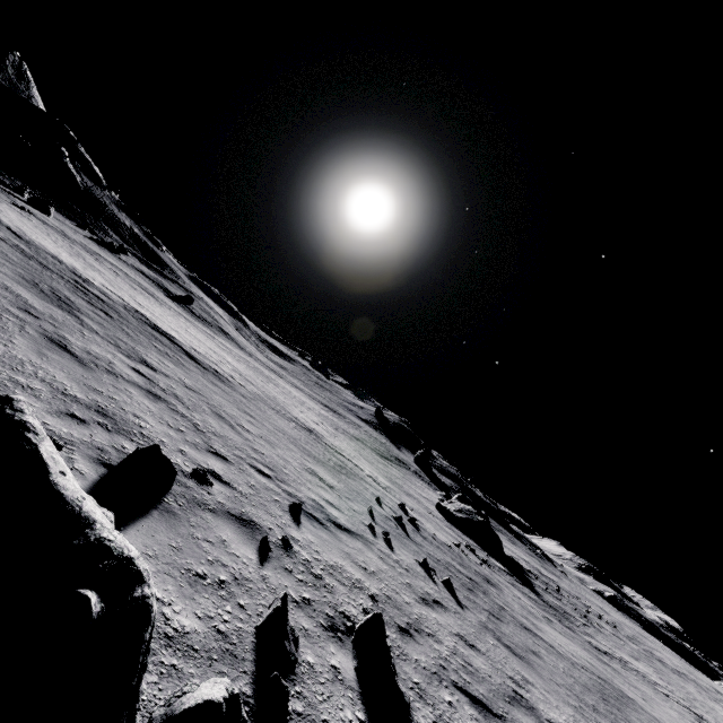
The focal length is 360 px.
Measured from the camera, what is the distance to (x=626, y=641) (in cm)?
2973

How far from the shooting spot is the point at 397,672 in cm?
454

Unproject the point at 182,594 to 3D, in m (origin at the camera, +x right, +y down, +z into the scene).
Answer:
(-1.66, 2.17, 3.36)

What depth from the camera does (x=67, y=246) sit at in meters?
21.3

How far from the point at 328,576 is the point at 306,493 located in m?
3.41

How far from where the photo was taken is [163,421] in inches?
271

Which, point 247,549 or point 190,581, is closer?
point 190,581

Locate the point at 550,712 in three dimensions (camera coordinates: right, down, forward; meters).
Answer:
(3.50, 6.49, 6.69)

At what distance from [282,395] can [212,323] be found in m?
27.4

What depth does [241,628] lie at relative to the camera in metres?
3.47

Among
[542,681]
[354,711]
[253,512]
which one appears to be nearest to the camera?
[354,711]

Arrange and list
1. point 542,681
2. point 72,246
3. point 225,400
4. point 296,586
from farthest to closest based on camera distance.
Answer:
1. point 72,246
2. point 225,400
3. point 542,681
4. point 296,586

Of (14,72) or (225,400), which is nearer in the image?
(225,400)

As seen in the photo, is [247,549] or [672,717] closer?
[247,549]

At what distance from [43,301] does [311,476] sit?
321 inches

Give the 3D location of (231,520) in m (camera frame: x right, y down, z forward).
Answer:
(-1.89, 2.30, 5.23)

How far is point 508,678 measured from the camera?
6.84 m

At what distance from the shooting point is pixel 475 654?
6797 mm

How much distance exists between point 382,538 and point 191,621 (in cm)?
744

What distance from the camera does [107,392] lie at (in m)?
6.39

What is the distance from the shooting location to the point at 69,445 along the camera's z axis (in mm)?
4258

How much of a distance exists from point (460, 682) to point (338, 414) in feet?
176

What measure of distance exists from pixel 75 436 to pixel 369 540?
6776 millimetres
